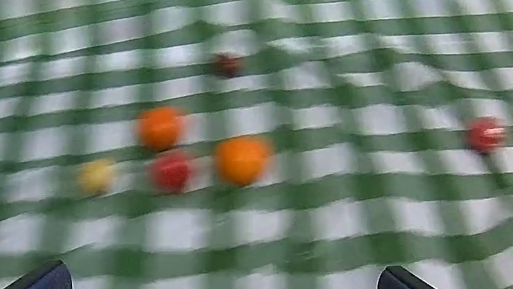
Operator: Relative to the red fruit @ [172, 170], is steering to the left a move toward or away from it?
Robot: toward
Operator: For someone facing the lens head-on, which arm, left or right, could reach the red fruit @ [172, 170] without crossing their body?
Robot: right
